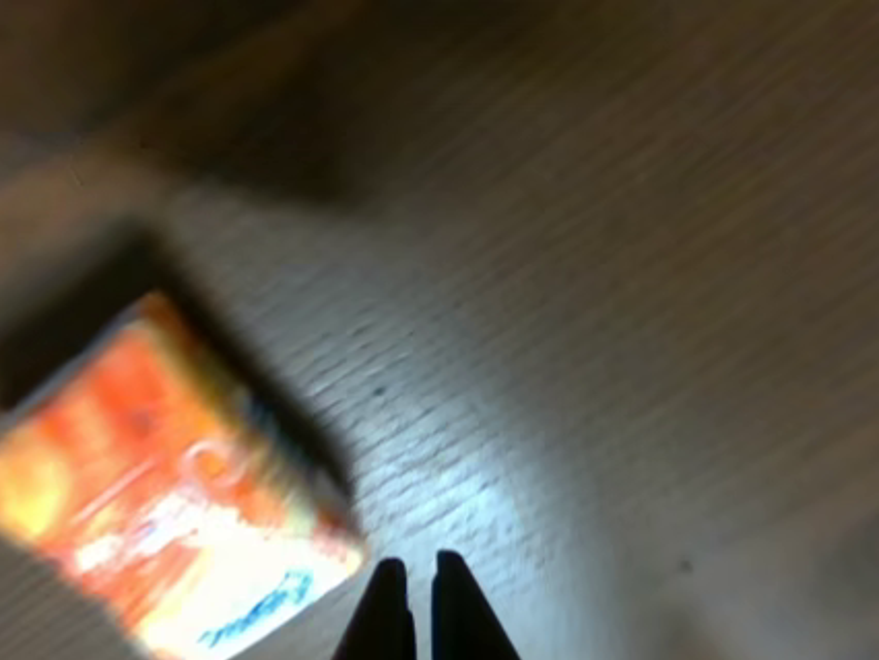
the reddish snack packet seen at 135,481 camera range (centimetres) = 13.7
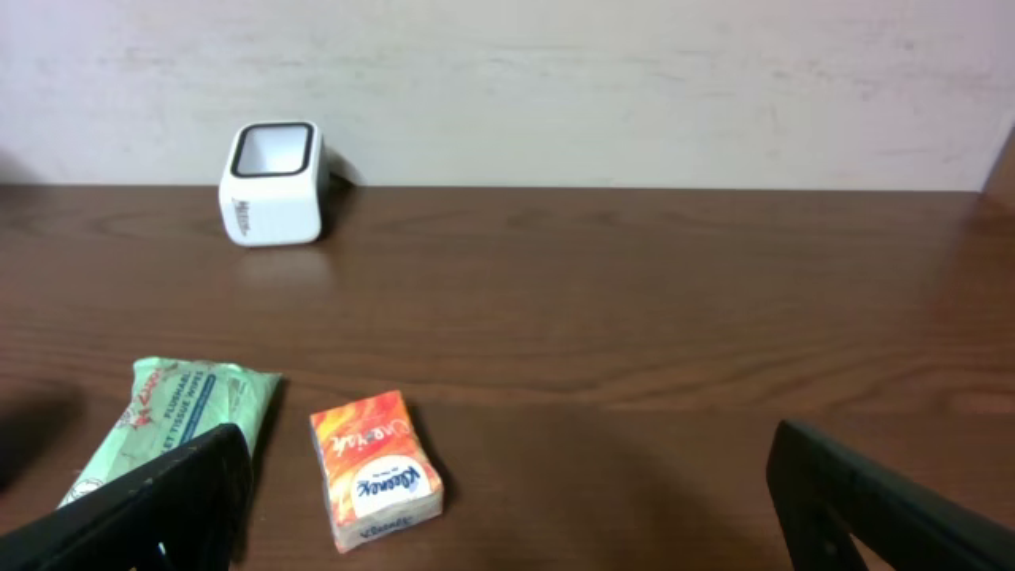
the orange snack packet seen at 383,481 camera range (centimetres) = 24.2
